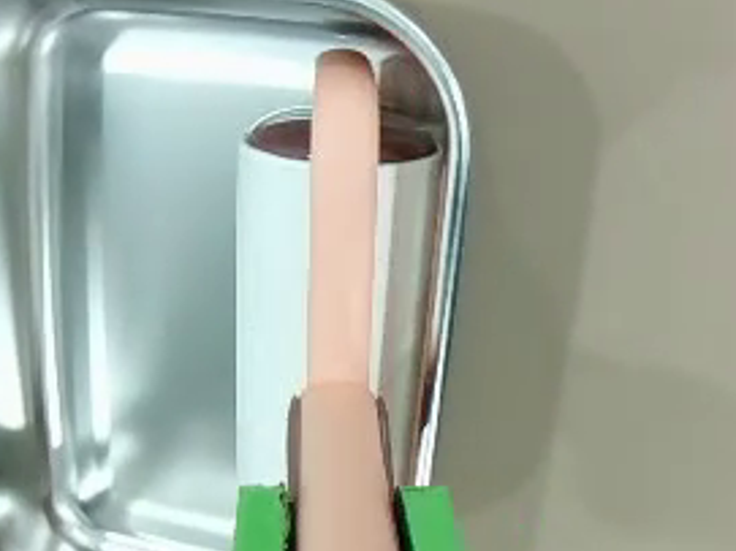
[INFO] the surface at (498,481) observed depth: 260 millimetres
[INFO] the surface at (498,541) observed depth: 266 millimetres
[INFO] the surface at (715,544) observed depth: 253 millimetres
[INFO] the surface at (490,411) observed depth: 254 millimetres
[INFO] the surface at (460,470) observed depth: 261 millimetres
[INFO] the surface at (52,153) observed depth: 253 millimetres
